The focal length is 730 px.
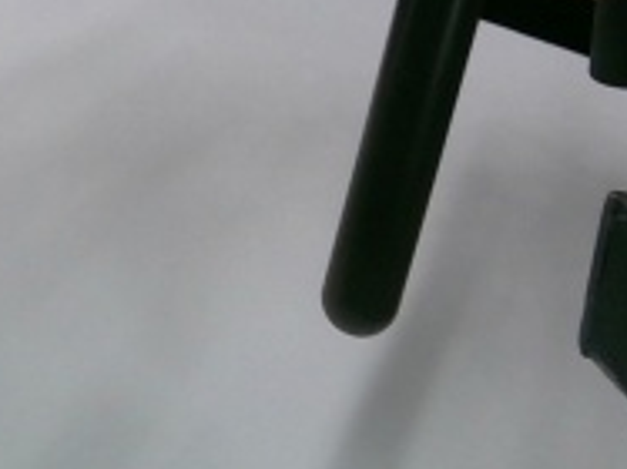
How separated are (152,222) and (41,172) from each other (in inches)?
1.96

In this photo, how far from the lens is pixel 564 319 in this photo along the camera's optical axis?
295 millimetres

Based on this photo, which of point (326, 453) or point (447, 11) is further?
point (326, 453)

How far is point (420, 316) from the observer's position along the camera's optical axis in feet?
0.90

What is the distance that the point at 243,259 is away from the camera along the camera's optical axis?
0.27 metres

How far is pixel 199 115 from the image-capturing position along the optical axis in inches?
13.37

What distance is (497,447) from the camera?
23.6 centimetres

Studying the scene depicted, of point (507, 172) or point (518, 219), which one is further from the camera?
point (507, 172)

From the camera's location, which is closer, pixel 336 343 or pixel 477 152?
pixel 336 343

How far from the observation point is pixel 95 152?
29.3cm

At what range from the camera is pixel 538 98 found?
0.46 metres

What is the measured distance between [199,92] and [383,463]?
208 mm

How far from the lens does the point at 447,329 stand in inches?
10.69

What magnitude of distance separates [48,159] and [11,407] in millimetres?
121

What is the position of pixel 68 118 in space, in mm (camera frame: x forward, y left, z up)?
(305, 108, 51)

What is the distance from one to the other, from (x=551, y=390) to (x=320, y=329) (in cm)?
7.8

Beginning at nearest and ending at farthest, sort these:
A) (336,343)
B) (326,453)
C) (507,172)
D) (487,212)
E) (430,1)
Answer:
(430,1) → (326,453) → (336,343) → (487,212) → (507,172)

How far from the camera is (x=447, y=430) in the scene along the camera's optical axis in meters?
0.24

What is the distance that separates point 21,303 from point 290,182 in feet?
0.44

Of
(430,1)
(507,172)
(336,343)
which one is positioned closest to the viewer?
(430,1)

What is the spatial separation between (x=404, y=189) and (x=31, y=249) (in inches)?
5.75

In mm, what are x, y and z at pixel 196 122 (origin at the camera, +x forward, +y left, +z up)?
(334, 55, 52)

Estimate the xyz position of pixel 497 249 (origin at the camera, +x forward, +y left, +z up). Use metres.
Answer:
(0.320, -0.074, -0.005)
